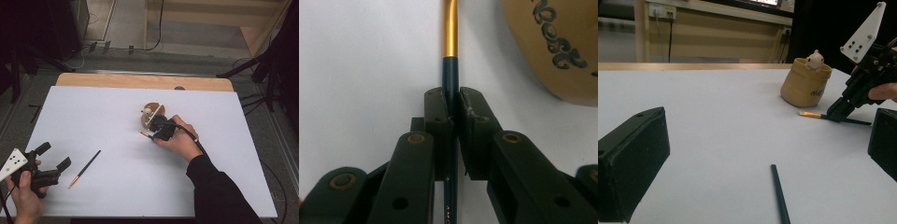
Depth reading at the tan pot near (587,49) in m?
0.07m

Along the viewing direction, how far away is the gold-tipped brush near (449,68) in m?
0.10m

Work out which of the spot at pixel (491,207) and the spot at pixel (409,137) is closer to the camera.
the spot at pixel (409,137)

What's the z-distance of the spot at pixel (515,123) from the camera in m?
0.11m

What's the distance to the spot at pixel (590,217) from the camera position in m?
0.05m

depth of the spot at pixel (570,12)
Use m.
0.07m

Please estimate how far the tan pot near (587,49) lies from the spot at pixel (590,217). Use m.
0.05m

Range to the spot at pixel (452,115) in m?
0.10m

